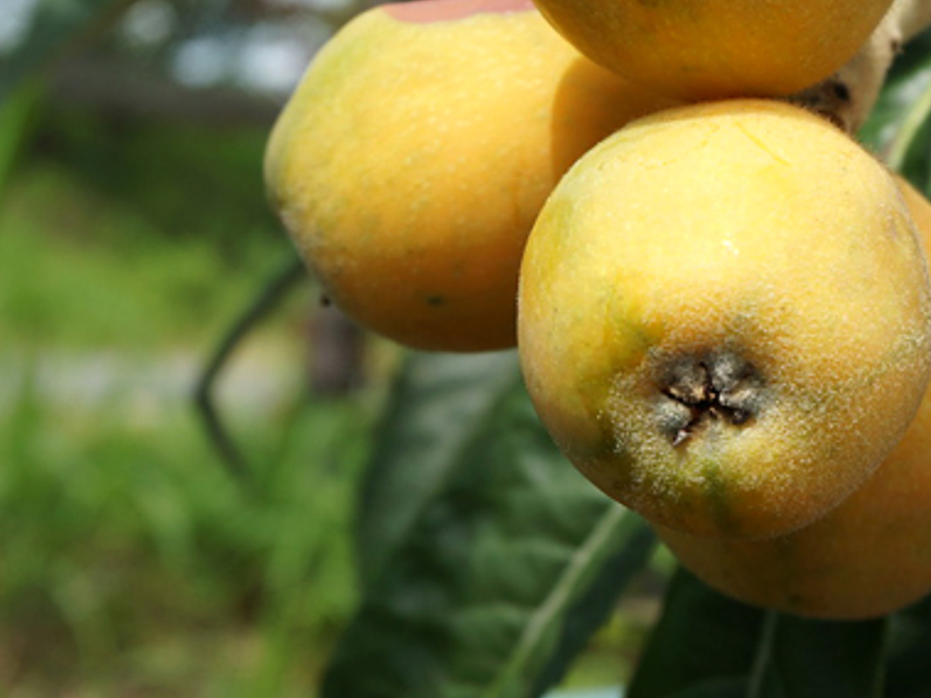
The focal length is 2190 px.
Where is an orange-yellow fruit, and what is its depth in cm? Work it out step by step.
Pixel: (728, 318)
Edge pixels: (723, 106), (733, 534)
Apparent size = sqrt((733 - 723)^2 + (534 - 106)^2) = 428 px
True size ≈ 3.6 cm
Depth = focal length * true size / apparent size = 2190 * 3.6 / 428 = 18.4 cm
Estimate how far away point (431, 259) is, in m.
0.21
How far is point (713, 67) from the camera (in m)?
0.20
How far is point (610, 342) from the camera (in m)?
0.18
